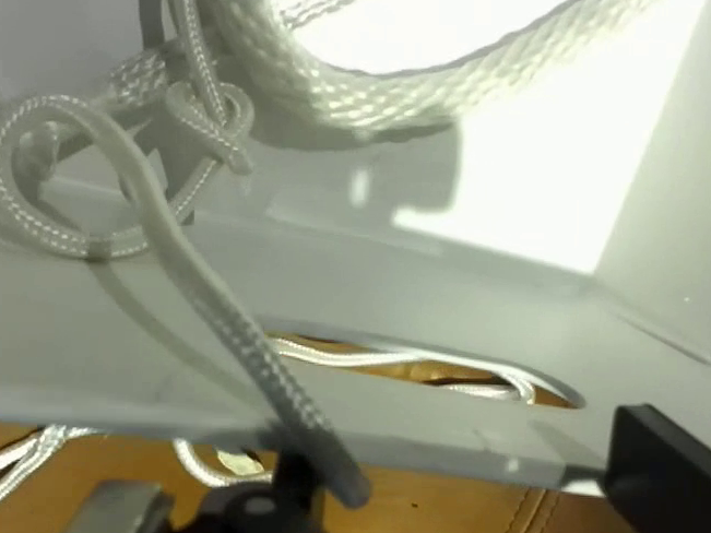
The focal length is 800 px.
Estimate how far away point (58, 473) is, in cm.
32.1
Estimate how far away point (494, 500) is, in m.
0.376
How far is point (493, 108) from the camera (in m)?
0.298
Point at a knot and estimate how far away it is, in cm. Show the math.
Location: (220, 138)
Opposite edges: (199, 140), (245, 94)
Size in the image = sqrt((245 - 199)^2 + (140 - 94)^2) = 65 px
True size ≈ 2.2 cm
Distance = focal length * true size / size in the image = 800 * 2.2 / 65 = 27.1 cm
